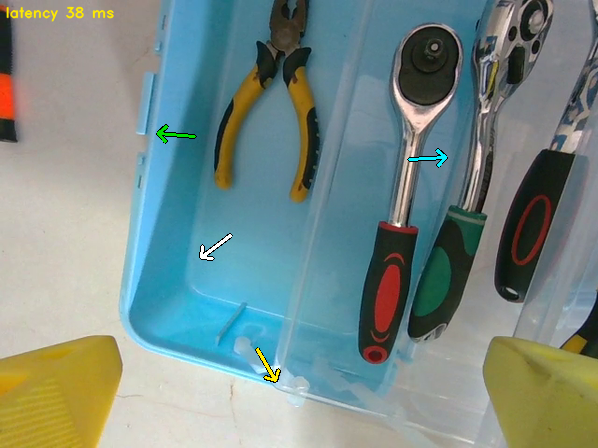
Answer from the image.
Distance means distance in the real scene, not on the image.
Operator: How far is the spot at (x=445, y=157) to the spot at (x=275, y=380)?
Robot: about 16.8 centimeters
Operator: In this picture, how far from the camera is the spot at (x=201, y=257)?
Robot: about 26.9 centimeters
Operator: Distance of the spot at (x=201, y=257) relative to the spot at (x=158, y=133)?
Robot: about 10.6 centimeters
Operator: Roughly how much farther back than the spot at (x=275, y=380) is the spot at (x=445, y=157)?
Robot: about 6.0 centimeters
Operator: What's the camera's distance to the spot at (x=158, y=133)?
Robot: about 19.0 centimeters
